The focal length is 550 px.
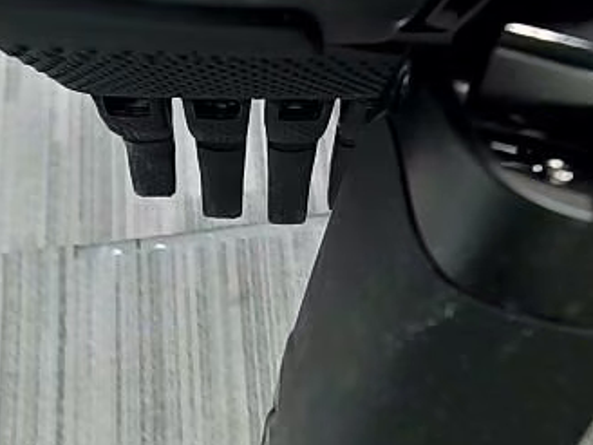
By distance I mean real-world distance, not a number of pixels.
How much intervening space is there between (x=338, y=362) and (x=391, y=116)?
3.5 centimetres

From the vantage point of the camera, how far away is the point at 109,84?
0.277 ft

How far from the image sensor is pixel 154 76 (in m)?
0.081

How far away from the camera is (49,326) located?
611mm

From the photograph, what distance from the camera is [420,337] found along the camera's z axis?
67 millimetres

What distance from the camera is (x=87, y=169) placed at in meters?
0.652

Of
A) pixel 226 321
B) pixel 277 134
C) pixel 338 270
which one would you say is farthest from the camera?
pixel 226 321

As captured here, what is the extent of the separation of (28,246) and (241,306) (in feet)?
0.872

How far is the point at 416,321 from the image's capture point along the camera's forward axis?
67 mm

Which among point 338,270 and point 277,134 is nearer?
point 338,270

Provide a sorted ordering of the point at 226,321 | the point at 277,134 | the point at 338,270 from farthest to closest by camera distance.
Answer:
the point at 226,321 > the point at 277,134 > the point at 338,270

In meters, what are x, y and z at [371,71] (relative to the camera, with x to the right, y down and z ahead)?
(0.011, -0.022, 0.077)

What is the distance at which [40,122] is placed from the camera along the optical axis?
0.669m

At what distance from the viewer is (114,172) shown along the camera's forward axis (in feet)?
2.120

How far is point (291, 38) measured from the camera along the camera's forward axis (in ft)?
0.204

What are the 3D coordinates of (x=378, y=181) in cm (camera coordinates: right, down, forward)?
(1.0, -0.5, 7.0)

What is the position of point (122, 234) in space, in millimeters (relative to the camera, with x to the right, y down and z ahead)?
(-205, 13, 632)

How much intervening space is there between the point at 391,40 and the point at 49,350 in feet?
2.081

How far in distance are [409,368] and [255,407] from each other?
541 mm

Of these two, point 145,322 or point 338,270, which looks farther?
point 145,322

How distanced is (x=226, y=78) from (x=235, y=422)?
1.804 ft

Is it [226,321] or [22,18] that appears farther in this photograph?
[226,321]

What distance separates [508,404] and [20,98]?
74.2 cm
